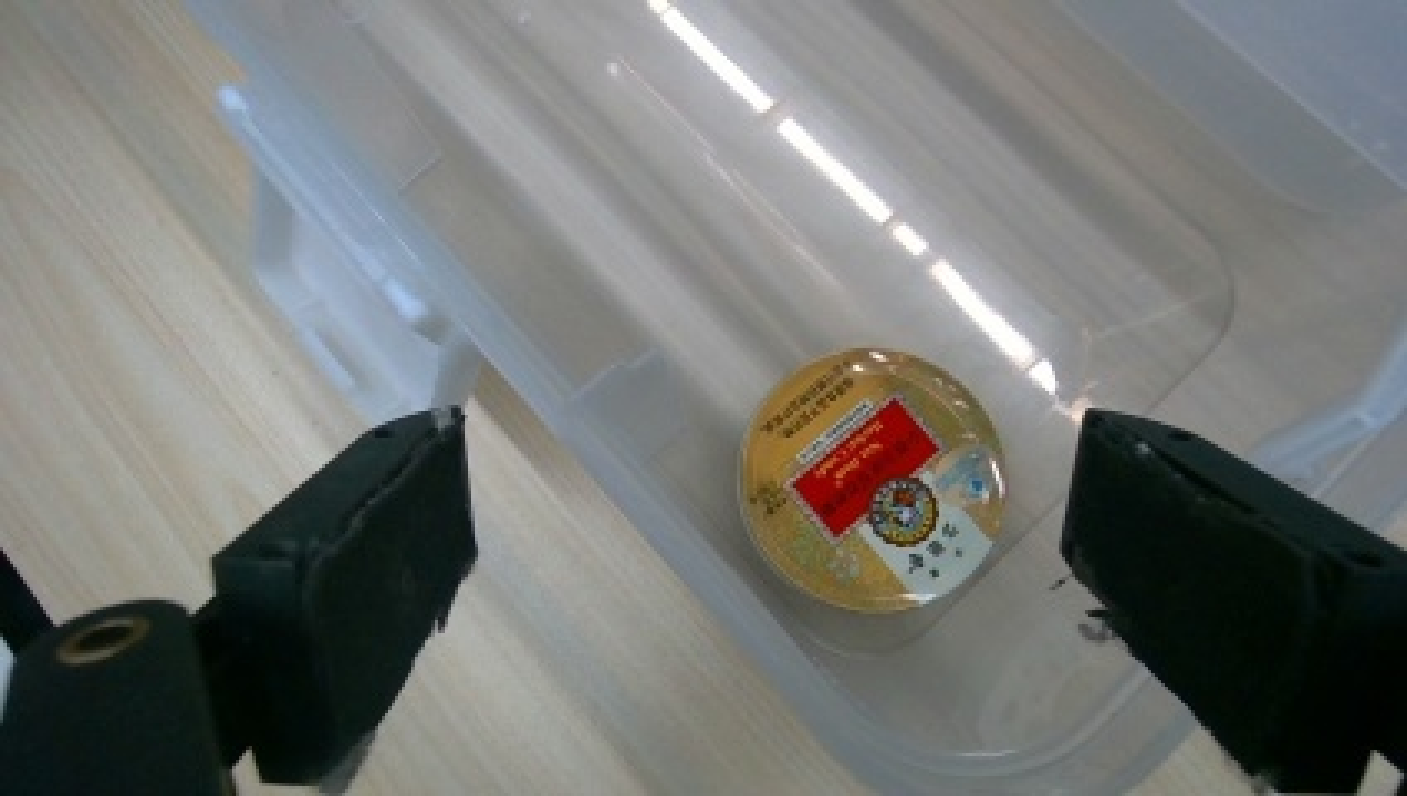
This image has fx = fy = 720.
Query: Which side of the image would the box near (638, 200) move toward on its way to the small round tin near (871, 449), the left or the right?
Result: right
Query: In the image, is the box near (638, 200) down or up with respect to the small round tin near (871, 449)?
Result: up
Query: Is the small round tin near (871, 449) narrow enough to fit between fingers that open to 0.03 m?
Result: no
